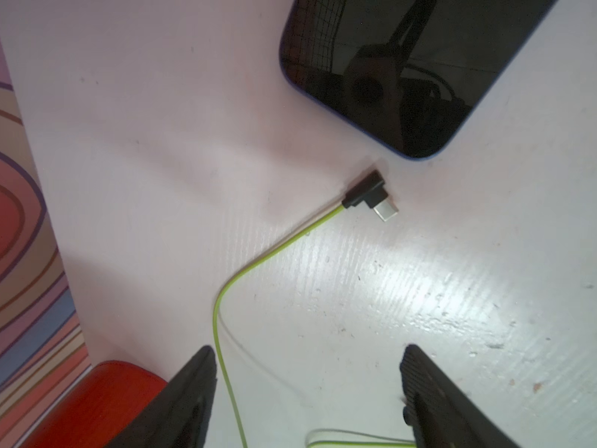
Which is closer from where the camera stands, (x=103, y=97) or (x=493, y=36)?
(x=493, y=36)

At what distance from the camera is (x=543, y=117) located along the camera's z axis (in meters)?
0.085

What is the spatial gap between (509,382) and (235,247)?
16.6 centimetres

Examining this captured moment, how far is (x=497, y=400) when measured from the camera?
141 mm

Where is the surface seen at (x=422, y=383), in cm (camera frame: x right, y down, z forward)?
(4.0, 4.8, 7.9)

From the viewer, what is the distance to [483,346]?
0.424ft

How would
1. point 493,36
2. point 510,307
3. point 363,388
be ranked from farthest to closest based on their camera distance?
1. point 363,388
2. point 510,307
3. point 493,36

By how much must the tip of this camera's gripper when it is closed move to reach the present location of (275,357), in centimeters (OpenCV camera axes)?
(-1.8, 3.4, 7.2)

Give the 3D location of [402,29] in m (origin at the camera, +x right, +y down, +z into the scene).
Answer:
(0.034, -0.059, 0.078)

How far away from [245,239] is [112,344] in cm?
16.1

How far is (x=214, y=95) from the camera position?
0.356 ft

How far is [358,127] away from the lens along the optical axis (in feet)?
0.312

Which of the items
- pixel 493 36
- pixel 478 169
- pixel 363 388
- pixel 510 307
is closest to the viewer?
pixel 493 36

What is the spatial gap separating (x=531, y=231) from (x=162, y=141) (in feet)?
0.557

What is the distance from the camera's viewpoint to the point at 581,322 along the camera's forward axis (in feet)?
0.368

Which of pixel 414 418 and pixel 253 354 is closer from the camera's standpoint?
pixel 414 418

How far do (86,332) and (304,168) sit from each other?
22.3 centimetres

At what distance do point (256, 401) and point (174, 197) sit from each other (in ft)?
0.508

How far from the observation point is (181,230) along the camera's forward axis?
5.60 inches

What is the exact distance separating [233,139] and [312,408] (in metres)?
0.177

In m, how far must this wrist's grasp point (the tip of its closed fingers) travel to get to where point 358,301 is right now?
0.050

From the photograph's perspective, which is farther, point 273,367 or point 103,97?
point 273,367

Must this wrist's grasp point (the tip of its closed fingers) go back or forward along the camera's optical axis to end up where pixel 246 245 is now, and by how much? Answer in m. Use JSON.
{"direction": "forward", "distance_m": 0.041}

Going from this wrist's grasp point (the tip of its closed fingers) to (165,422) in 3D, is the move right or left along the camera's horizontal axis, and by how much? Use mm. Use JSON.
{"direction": "left", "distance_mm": 37}

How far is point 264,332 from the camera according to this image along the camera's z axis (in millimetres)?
161

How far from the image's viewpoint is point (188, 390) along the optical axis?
7.6cm

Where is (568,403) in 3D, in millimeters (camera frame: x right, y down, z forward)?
(146, 91, 132)
